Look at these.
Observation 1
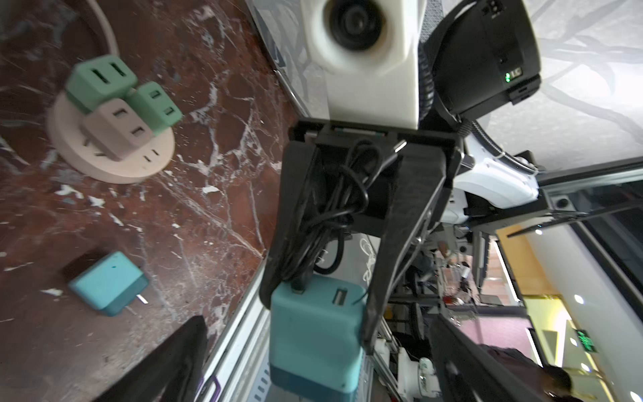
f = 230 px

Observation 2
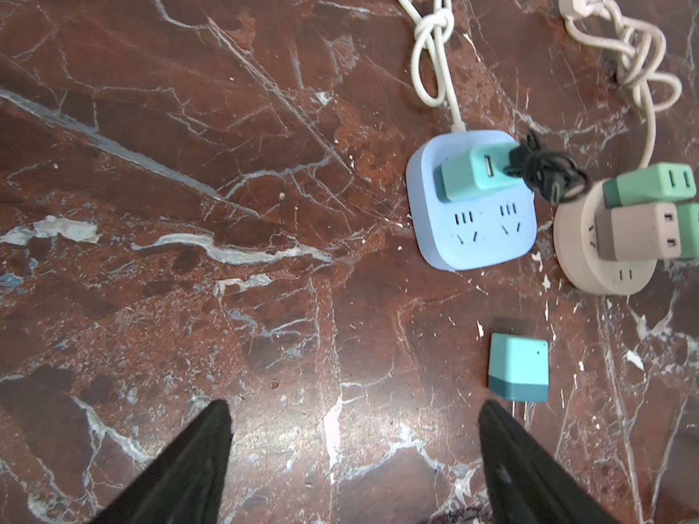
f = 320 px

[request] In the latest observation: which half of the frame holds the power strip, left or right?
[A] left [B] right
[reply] B
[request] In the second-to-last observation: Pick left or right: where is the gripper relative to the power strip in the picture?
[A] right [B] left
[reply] A
